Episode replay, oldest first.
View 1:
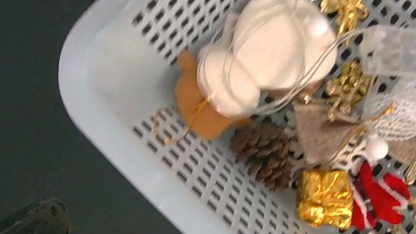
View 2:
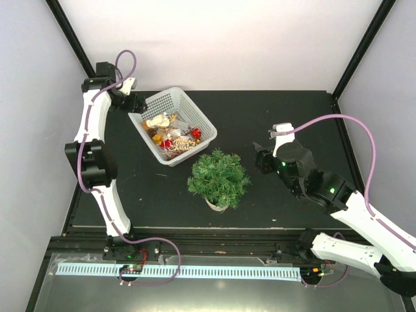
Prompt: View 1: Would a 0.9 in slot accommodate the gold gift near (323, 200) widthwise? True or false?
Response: False

